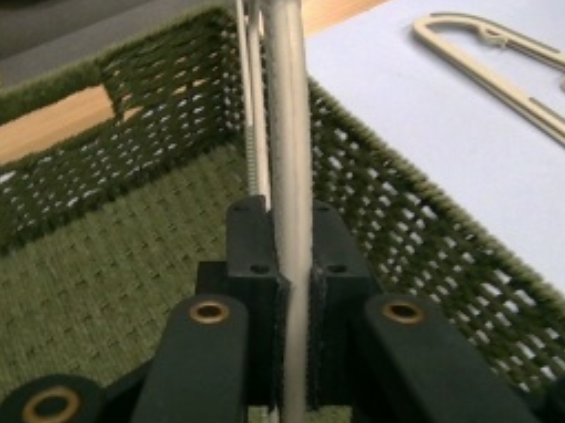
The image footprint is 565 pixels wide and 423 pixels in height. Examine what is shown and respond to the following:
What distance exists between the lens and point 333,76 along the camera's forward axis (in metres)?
0.46

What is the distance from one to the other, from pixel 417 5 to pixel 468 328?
39.8cm

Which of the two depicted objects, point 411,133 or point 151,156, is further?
point 411,133

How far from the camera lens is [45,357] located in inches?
11.13

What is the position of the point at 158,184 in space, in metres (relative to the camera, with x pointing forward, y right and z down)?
(0.361, -0.096, -0.020)

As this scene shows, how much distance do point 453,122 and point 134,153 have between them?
0.869ft

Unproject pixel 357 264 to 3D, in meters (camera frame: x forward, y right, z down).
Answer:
(0.085, 0.013, 0.009)

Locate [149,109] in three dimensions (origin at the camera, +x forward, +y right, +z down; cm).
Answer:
(33.0, -9.4, -7.2)

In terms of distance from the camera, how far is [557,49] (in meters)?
0.49

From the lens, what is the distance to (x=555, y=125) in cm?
41.6

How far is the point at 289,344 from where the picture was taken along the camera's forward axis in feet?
0.28

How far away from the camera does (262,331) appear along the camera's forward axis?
0.08 metres

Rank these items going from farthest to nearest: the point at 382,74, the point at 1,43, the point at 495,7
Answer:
the point at 1,43 → the point at 495,7 → the point at 382,74

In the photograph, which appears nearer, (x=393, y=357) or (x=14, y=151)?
(x=393, y=357)

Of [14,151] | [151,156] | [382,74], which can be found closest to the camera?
[151,156]

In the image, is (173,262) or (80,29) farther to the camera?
(80,29)

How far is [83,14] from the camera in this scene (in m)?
1.56

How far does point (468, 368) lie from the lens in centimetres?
6.4

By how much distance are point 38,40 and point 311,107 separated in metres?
1.52

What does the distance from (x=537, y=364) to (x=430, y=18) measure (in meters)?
0.38

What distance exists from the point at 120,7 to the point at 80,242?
150.7cm

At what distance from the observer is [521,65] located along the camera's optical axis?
472mm

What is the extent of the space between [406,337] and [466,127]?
38.5 cm
